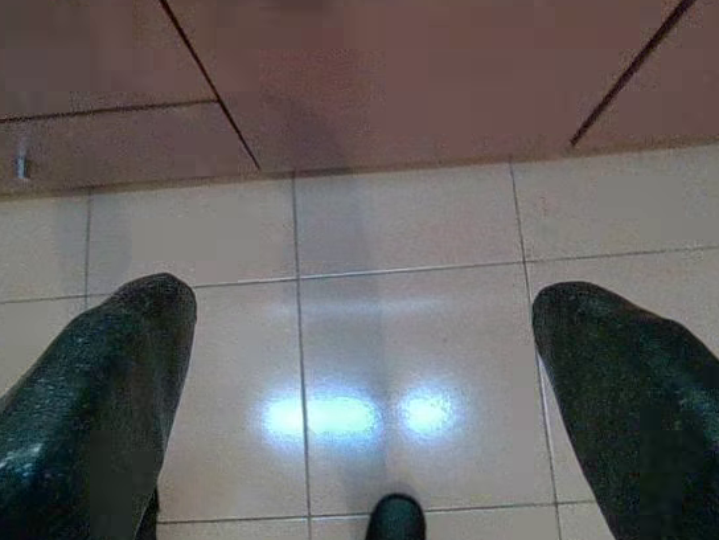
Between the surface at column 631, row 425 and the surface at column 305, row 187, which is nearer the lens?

surface at column 631, row 425

